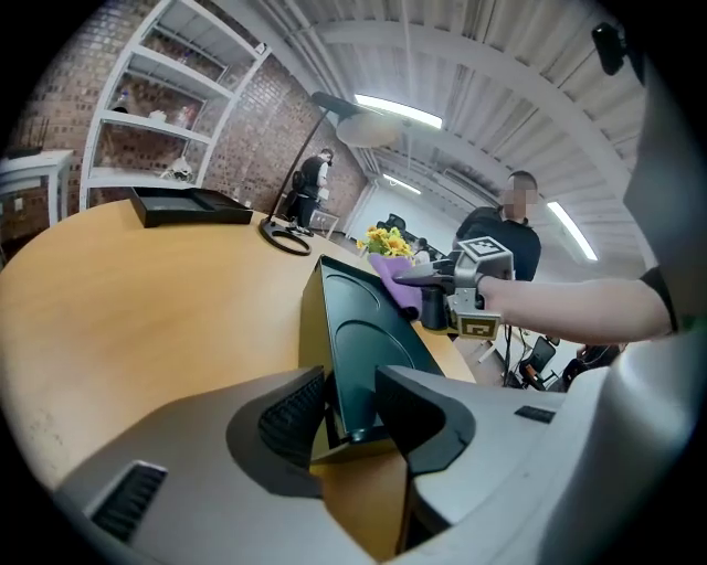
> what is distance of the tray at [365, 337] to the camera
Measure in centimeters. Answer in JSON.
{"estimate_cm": 15.7}
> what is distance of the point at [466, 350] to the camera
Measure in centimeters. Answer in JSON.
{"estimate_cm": 262.4}
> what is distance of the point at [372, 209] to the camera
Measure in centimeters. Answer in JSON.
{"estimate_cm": 504.6}
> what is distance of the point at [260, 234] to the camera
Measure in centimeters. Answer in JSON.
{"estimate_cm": 44.0}
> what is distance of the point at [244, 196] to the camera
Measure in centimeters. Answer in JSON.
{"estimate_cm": 212.6}
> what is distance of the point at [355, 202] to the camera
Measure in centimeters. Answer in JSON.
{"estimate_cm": 533.8}
